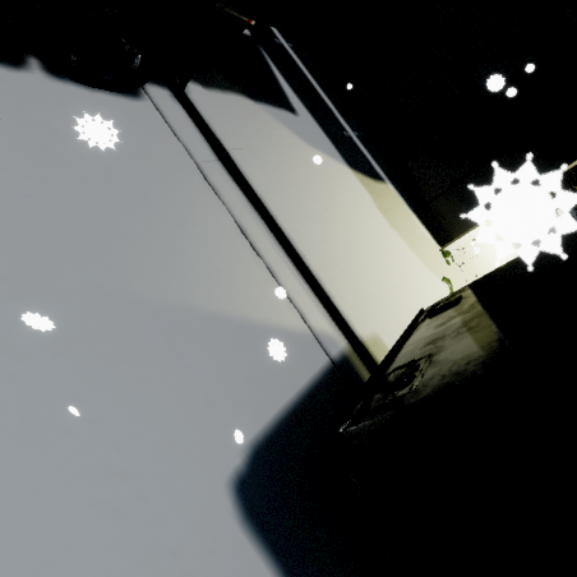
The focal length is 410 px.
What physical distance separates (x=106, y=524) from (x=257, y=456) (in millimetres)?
1296

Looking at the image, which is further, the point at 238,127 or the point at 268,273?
the point at 238,127

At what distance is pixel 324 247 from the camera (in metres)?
5.71

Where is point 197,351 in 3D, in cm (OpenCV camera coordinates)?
(-85, 58, 400)

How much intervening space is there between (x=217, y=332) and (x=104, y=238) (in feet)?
4.61

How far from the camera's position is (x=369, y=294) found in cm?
586

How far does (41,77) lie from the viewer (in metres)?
4.37

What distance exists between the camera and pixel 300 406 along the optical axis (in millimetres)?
4452

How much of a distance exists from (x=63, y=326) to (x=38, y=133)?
2035mm

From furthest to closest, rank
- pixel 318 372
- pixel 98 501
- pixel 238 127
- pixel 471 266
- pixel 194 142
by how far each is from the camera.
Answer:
pixel 471 266, pixel 238 127, pixel 194 142, pixel 318 372, pixel 98 501

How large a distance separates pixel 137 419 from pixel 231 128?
402 cm

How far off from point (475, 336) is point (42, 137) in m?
4.30

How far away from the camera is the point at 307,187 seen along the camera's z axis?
620cm

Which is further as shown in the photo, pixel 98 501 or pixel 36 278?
pixel 36 278

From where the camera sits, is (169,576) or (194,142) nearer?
(169,576)

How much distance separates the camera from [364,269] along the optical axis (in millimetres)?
6074

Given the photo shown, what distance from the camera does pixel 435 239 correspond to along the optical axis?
27.8 feet

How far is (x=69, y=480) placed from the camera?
295 cm

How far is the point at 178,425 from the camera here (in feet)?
11.7

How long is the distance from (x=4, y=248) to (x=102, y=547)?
2287 millimetres

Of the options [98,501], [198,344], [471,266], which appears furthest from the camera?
[471,266]

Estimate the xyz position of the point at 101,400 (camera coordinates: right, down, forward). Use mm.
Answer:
(-1402, 829, 3295)

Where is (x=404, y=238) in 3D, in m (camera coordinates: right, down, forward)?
(2.20, -0.96, 7.55)
